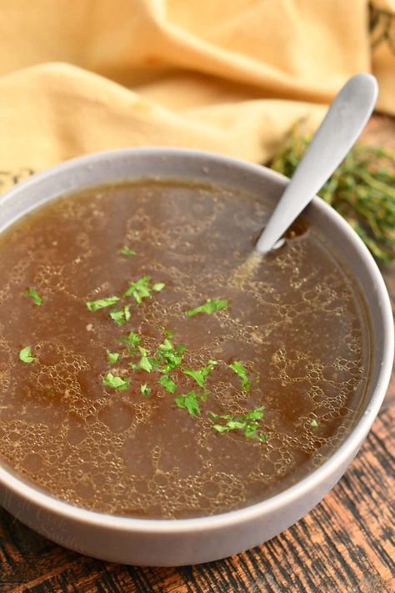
range to the metal spoon at x=323, y=155 - 18.7 inches
distance the metal spoon at x=323, y=155 to the surface at x=157, y=355 - 4.6 inches
the surface at x=157, y=355 z-depth - 16.8 inches
closer to camera (the surface at x=132, y=255 vs the surface at x=221, y=429) - the surface at x=221, y=429
line length the surface at x=221, y=429 to the surface at x=320, y=325 - 2.6 inches
estimated depth of the surface at x=320, y=325 - 17.4 inches
